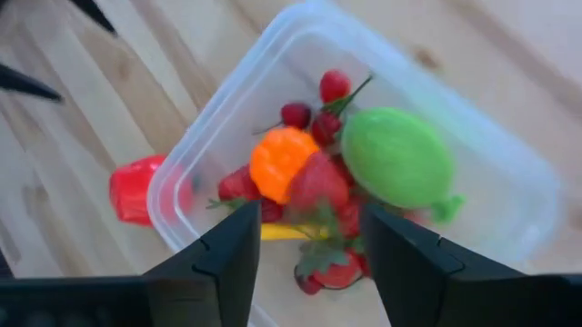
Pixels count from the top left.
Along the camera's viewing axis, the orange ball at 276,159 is 0.196 m out.
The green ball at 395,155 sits 0.165 m from the camera.
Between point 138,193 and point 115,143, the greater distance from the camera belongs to point 115,143.
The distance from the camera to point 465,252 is 0.067 m.
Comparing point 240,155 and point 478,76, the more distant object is point 240,155.
